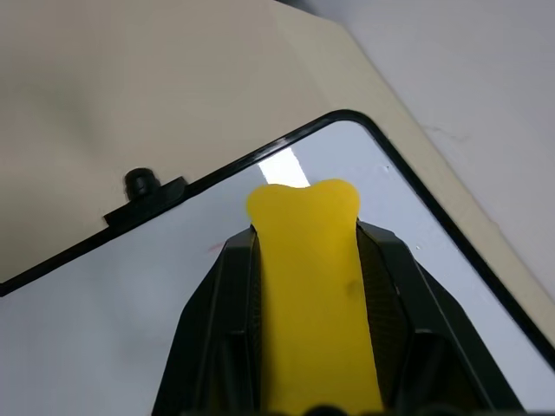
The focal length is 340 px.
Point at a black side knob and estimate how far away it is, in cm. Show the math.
Position in the image: (141, 182)
Endpoints: (125, 187), (155, 176)
Size in the image = sqrt((155 - 125)^2 + (187 - 176)^2) = 32 px
Real size: about 1.2 cm
Depth = focal length * real size / size in the image = 340 * 1.2 / 32 = 12.8 cm
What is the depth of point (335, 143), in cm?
12.8
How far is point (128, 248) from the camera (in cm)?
12.1
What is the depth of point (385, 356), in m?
0.07
